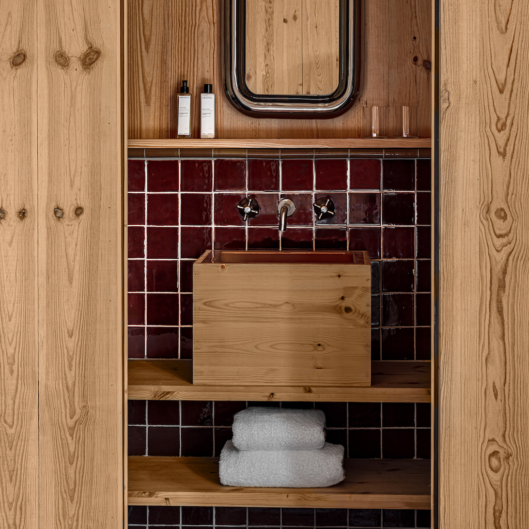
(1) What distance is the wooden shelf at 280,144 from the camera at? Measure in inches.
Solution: 94.7 in.
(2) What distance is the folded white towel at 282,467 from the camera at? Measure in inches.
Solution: 93.0 in.
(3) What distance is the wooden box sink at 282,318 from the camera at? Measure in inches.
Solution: 91.1 in.
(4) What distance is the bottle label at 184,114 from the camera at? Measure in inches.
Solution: 99.1 in.
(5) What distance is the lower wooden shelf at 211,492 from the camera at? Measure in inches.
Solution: 93.6 in.
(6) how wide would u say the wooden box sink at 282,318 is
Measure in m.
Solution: 0.481 m.
